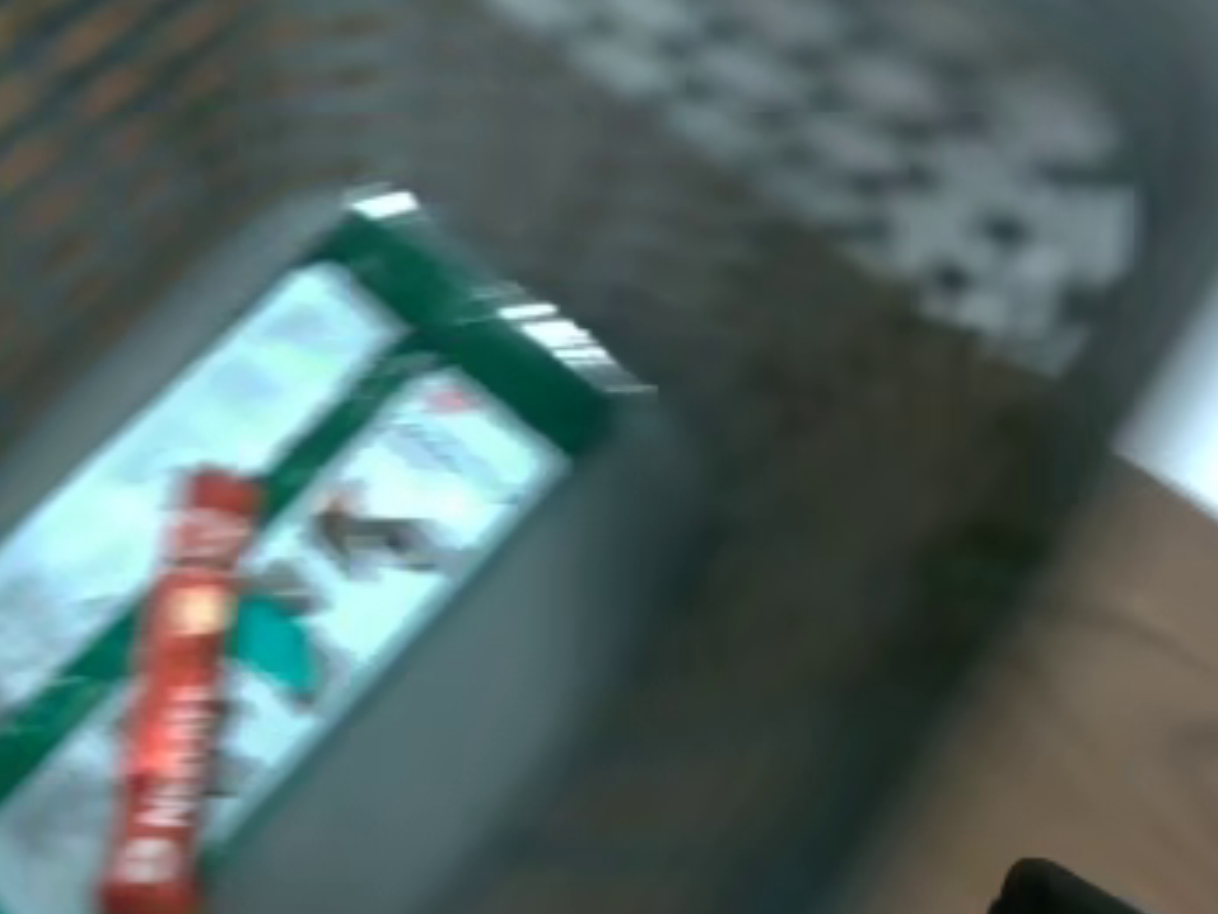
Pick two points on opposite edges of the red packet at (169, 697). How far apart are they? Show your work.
Actual span ≈ 2.8 cm
Endpoints: (139, 693), (222, 706)
Span in the image = sqrt((222 - 139)^2 + (706 - 693)^2) = 84 px
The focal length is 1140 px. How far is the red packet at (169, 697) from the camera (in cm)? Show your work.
Distance = focal length * actual span / span in the image = 1140 * 2.8 / 84 = 38.0 cm
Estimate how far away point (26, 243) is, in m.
0.37
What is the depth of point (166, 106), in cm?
38.6
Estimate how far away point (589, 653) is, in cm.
42.2
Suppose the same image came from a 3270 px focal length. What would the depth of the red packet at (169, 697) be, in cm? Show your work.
Distance = focal length * actual span / span in the image = 3270 * 2.8 / 84 = 109.0 cm
